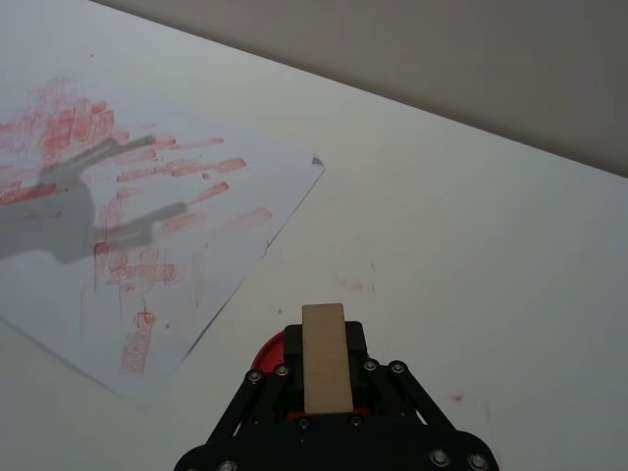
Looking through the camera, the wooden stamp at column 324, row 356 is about 15.0 cm away.
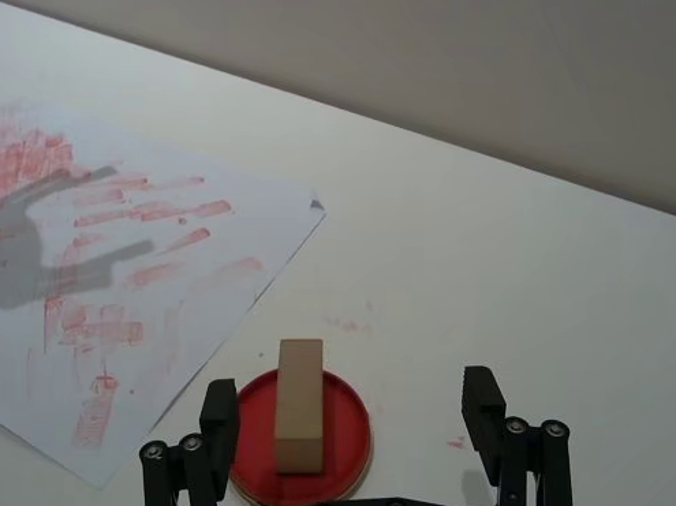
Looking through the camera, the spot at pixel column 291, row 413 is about 21.0 cm away.
